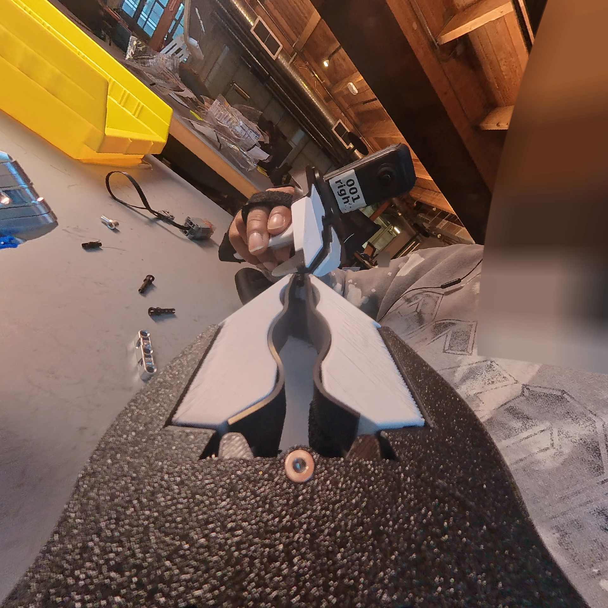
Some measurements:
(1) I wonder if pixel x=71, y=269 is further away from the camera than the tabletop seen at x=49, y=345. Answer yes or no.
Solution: yes
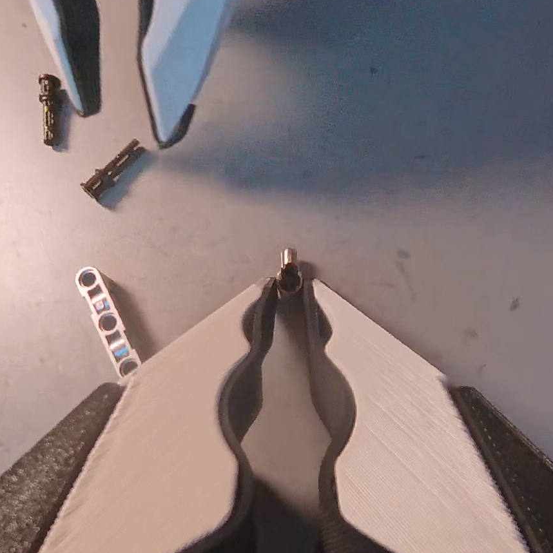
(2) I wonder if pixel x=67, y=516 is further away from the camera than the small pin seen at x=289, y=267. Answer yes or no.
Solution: no
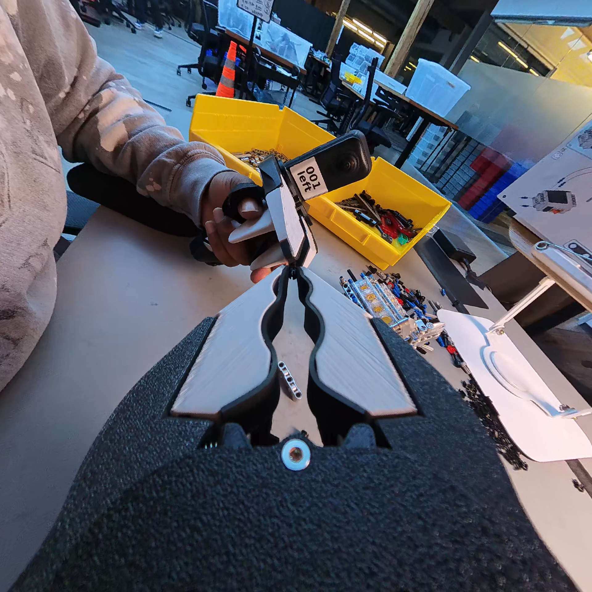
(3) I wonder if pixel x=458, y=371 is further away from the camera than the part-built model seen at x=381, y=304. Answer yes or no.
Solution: yes
